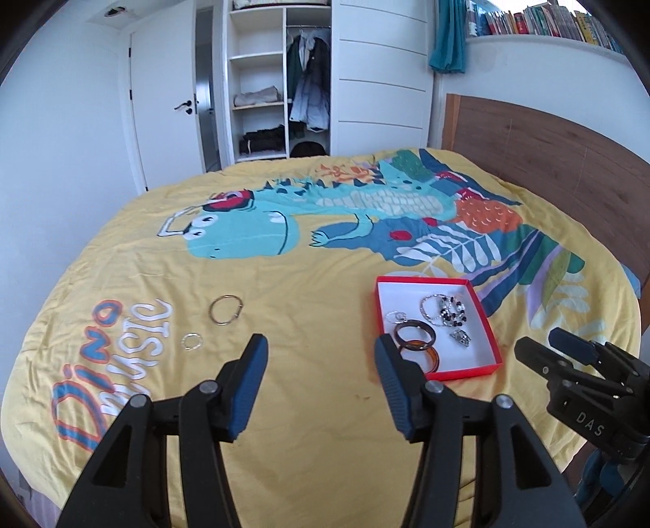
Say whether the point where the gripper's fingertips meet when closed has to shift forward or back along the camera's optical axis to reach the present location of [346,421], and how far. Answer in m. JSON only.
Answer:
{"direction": "forward", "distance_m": 0.162}

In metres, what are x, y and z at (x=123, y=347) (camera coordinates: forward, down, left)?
(0.348, 0.139, 0.376)

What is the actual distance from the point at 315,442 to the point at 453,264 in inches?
19.06

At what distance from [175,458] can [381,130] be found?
1.835m

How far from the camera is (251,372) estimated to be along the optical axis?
9.3 cm

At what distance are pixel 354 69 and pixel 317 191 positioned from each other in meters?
1.051

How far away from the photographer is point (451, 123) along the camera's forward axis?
3.892 feet

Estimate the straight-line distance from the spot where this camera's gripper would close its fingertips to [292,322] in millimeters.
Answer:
307

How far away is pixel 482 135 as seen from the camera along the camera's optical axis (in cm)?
98.7

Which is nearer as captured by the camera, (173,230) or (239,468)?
(239,468)

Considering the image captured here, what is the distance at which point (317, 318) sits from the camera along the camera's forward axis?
43.8 centimetres

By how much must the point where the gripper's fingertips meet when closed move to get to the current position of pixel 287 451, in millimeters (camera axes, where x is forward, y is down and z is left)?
(127, 191, 43)

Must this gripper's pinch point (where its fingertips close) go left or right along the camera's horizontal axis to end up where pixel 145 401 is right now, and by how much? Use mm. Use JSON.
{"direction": "left", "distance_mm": 61}

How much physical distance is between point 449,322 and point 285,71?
64.22 inches

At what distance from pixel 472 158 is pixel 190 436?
1.567 m

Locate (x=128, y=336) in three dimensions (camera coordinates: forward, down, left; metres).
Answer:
(0.371, 0.121, 0.379)

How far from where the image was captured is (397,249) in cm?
59.0

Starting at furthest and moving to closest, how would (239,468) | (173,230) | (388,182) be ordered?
(388,182) > (173,230) > (239,468)

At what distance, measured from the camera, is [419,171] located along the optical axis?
3.293ft

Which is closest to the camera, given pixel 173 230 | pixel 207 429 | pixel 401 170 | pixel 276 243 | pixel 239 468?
pixel 207 429

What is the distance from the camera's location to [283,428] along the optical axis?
283mm

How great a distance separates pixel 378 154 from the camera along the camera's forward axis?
4.009 ft

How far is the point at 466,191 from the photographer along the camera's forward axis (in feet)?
2.599

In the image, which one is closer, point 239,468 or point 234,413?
point 234,413

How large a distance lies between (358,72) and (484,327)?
1.590 metres

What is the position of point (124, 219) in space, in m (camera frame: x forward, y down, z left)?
(0.813, -0.239, 0.852)

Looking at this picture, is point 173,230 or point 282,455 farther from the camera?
point 173,230
